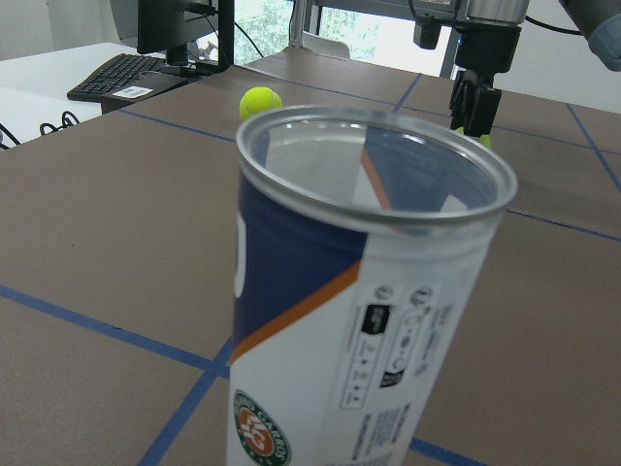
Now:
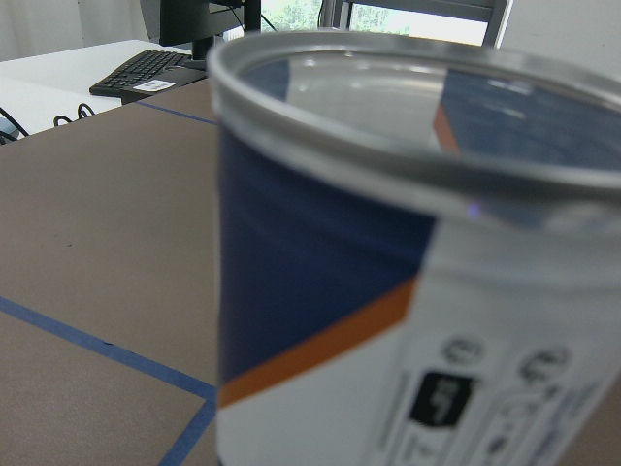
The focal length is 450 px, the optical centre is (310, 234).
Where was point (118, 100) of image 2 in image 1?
[97, 105]
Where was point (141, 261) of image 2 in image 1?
[138, 258]
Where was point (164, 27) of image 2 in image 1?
[141, 36]
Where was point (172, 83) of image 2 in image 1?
[150, 90]
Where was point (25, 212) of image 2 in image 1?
[28, 216]
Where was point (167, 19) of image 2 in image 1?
[144, 28]
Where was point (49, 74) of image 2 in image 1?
[24, 78]
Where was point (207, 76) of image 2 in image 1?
[184, 82]
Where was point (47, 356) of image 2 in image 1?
[65, 340]
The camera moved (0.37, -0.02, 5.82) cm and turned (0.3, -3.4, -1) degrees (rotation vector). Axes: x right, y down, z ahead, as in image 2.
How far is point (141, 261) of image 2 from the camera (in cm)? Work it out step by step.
Same point in image 1: (138, 258)
Lens distortion: small
Without the rotation = (138, 258) rotated by (-0.3, 3.4, 1) degrees = (168, 257)
Shift in x = 168 − 141 = 27 px
Pixels from centre = 168 − 310 = -142 px
Depth = (focal length × move right − pixels from centre × move ahead) ÷ shift = (450 × 0.37 − (-142) × 5.82) ÷ 27 = (166.5 − (-826.44)) ÷ 27 = 992.94 ÷ 27 = 36.8 cm
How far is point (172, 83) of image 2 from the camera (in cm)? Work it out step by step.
Same point in image 1: (150, 90)
Lens distortion: small
Without the rotation = (150, 90) rotated by (-0.3, 3.4, 1) degrees = (182, 93)
Shift in x = 182 − 172 = 10 px
Pixels from centre = 182 − 310 = -128 px
Depth = (focal length × move right − pixels from centre × move ahead) ÷ shift = (450 × 0.37 − (-128) × 5.82) ÷ 10 = (166.5 − (-744.96)) ÷ 10 = 911.46 ÷ 10 = 91.1 cm
